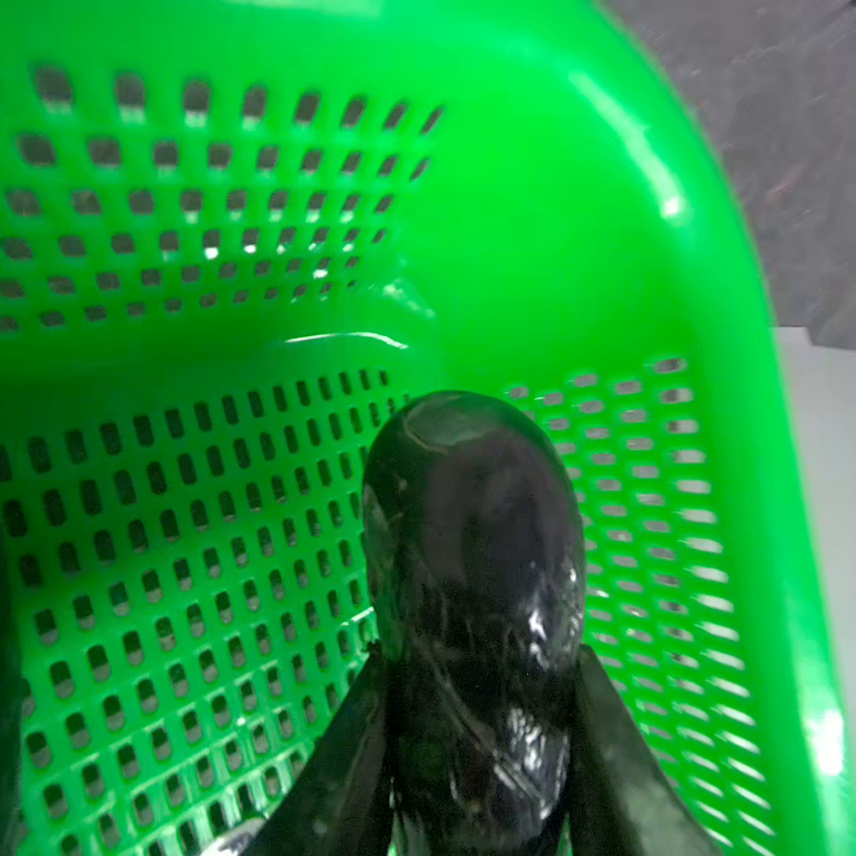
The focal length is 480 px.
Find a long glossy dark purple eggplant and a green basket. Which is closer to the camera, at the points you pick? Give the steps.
Long glossy dark purple eggplant: pixel (504, 717), depth: about 6.4 cm
Green basket: pixel (166, 233), depth: about 8.9 cm
Comparison: 6.4 < 8.9
Answer: long glossy dark purple eggplant
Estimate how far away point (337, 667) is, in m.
0.140
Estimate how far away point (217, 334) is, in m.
0.124
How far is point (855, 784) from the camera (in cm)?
12.1
